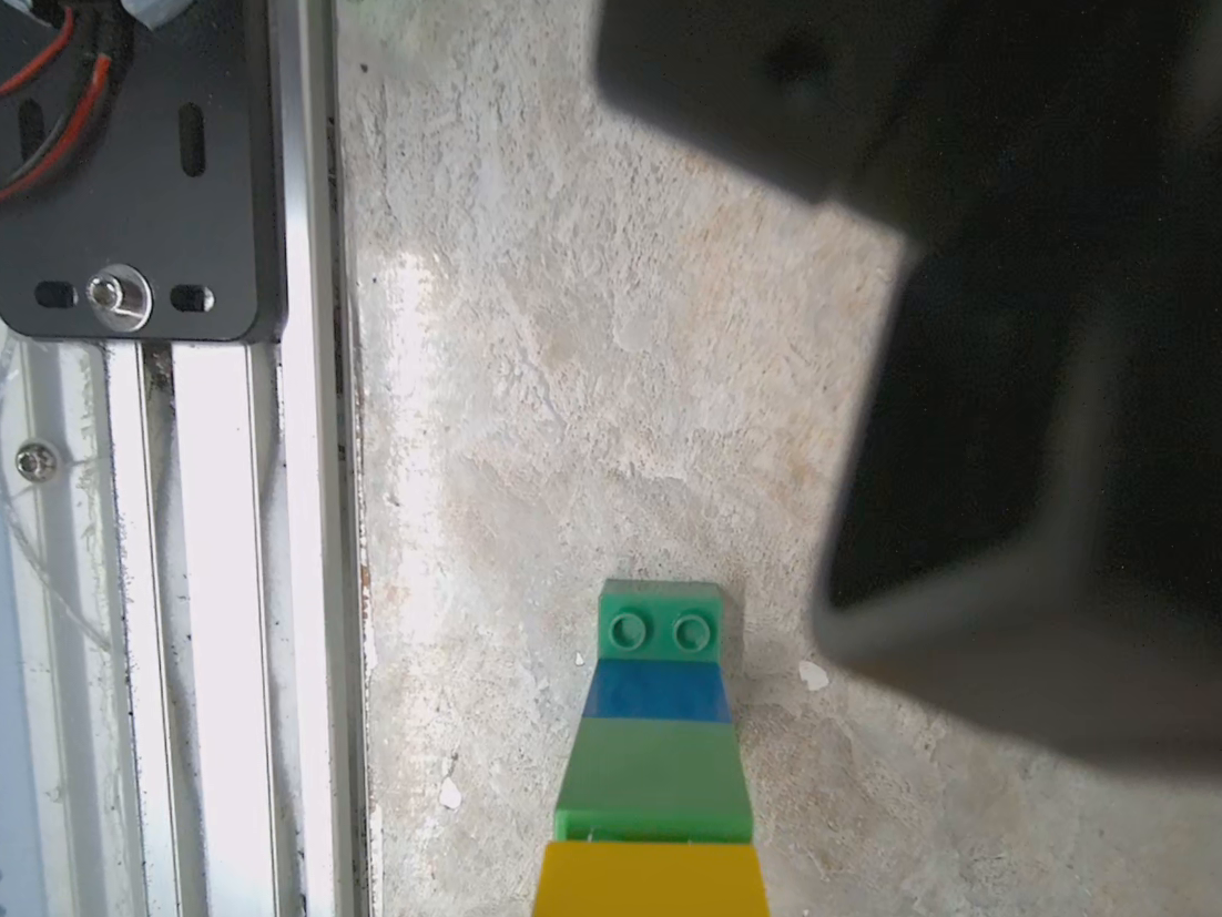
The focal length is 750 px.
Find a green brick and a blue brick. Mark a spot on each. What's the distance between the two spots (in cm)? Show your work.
Green brick: at (660, 619), depth ≈ 19.5 cm
Blue brick: at (638, 688), depth ≈ 17.6 cm
Difference in the image plane ≈ 1.4 cm
Depth difference = 19.5 - 17.6 = 1.9 cm
Total distance = sqrt(difference in the image plane^2 + depth difference^2) = sqrt(1.4^2 + 1.9^2) = 2.4 cm
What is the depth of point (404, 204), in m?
0.20
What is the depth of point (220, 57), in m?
0.18
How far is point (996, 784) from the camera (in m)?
0.21
